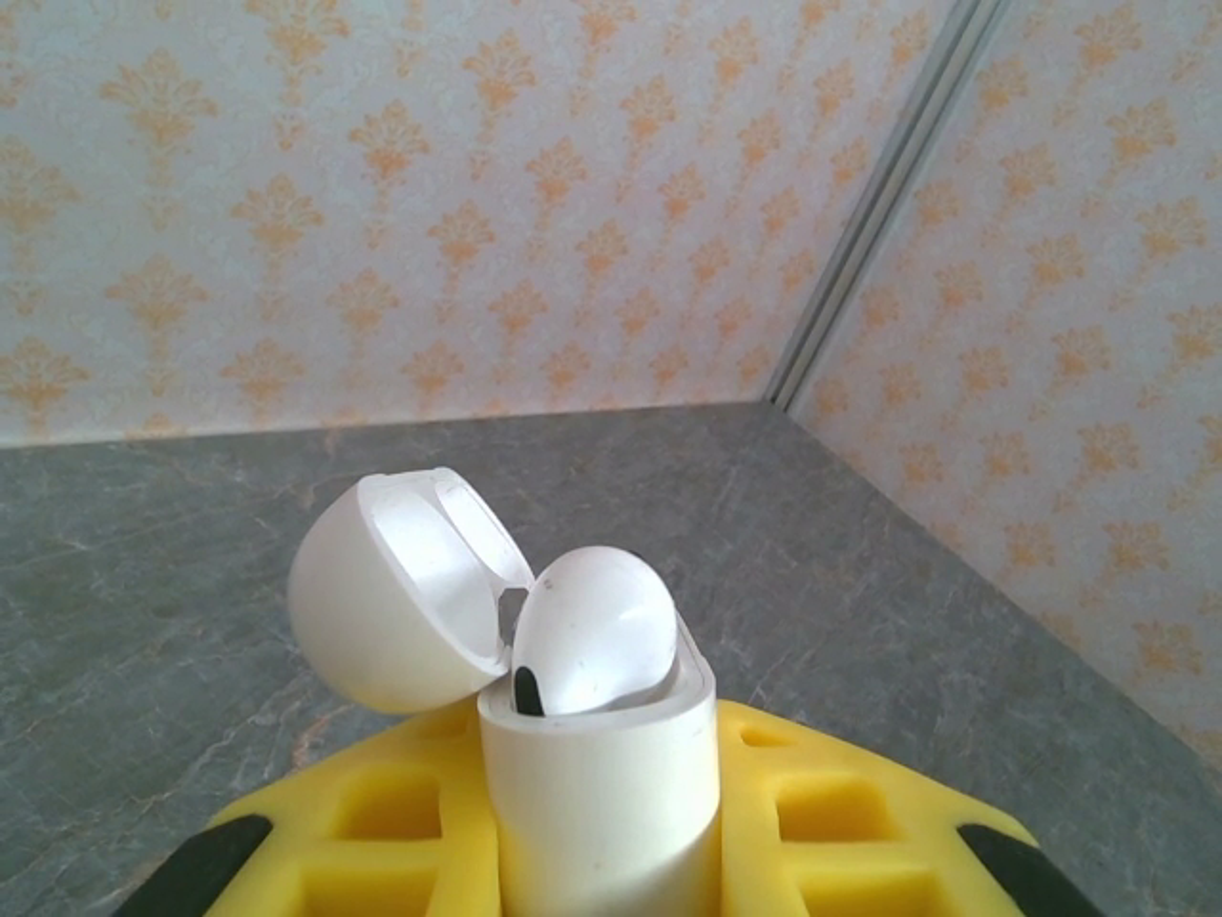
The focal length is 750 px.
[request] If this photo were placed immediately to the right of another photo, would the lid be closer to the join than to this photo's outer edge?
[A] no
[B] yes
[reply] [B]
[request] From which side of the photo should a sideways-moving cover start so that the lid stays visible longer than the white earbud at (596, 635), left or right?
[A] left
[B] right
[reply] [B]
